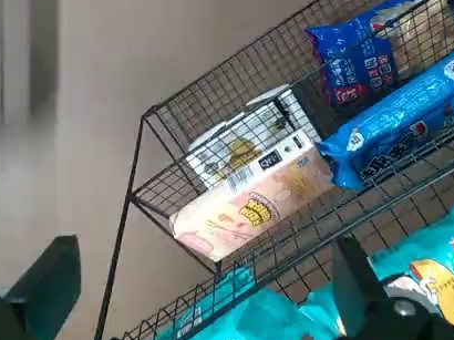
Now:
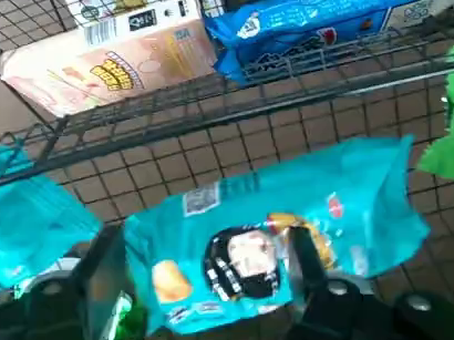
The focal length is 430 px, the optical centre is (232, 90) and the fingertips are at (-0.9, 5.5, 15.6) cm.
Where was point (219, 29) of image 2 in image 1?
[331, 149]
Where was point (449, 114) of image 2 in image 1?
out of view
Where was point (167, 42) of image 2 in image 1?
[293, 172]
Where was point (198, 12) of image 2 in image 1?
[311, 141]
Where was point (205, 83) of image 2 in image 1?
[328, 198]
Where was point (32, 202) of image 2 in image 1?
[265, 308]
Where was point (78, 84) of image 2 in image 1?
[229, 227]
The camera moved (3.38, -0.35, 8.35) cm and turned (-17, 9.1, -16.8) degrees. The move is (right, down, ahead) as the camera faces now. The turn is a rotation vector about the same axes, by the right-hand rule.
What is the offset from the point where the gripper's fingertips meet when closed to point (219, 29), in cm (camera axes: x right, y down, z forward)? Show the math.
Match in image 1: (331, 149)
Lens distortion: small
Corrected for the turn = (331, 149) rotated by (17, -9.1, 16.8) degrees = (259, 38)
Disparity in x = 259 - 219 = 40 px
Pixels from centre = 259 - 232 = 27 px
Depth = (focal length * move right - pixels from centre * move ahead) / disparity = (430 * 3.38 - 27 * 8.35) / 40 = (1453.4 - 225.45) / 40 = 1227.95 / 40 = 30.7 cm
Right of the camera = (x - centre x) * depth / focal length = (219 - 232) * 30.7 / 430 = -0.9 cm
Down from the camera = (y - centre y) * depth / focal length = (29 - 90) * 30.7 / 430 = -4.4 cm
Offset = (right, down, depth) - fingertips = (-0.9, -4.4, 30.7) - (-0.9, 5.5, 15.6) = (0.0, -9.9, 15.1) cm
Would closing now pinch that exact spot? no
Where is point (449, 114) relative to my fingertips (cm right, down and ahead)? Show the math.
Match in image 1: out of view, so can't triangulate
Estimated depth: about 14.9 cm
Right of the camera = (x - centre x) * depth / focal length = (449 - 232) * 14.9 / 430 = 7.5 cm
Down from the camera = (y - centre y) * depth / focal length = (114 - 90) * 14.9 / 430 = 0.8 cm
Offset = (right, down, depth) - fingertips = (7.5, 0.8, 14.9) - (-0.9, 5.5, 15.6) = (8.4, -4.7, -0.7) cm
Would closing now pinch that exact spot? no
